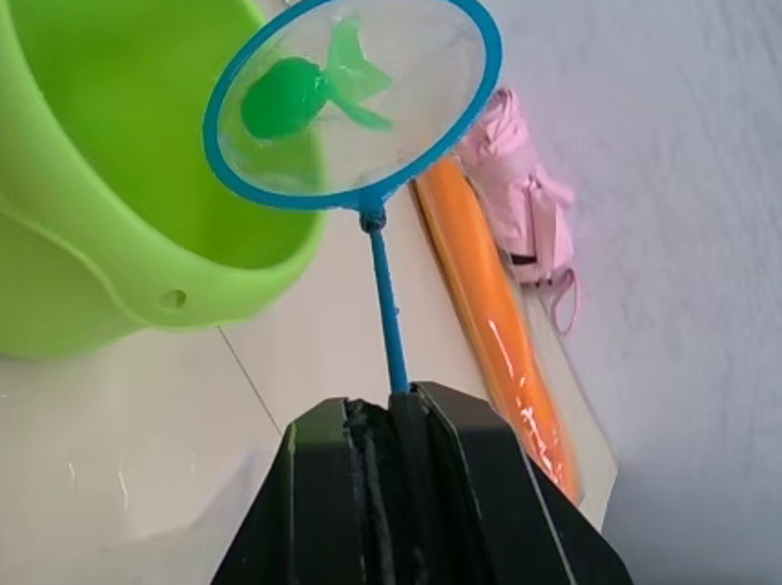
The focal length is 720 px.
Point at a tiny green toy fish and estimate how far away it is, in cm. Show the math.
Position in the image: (290, 93)
Endpoints: (253, 83), (382, 72)
Size in pixels = √((382 - 253)² + (83 - 72)²) = 129 px
Actual size ≈ 3.4 cm
Depth = focal length · actual size / size in pixels = 720 · 3.4 / 129 = 19.0 cm
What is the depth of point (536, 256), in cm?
64.8
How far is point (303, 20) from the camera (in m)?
0.191
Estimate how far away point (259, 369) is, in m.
0.346
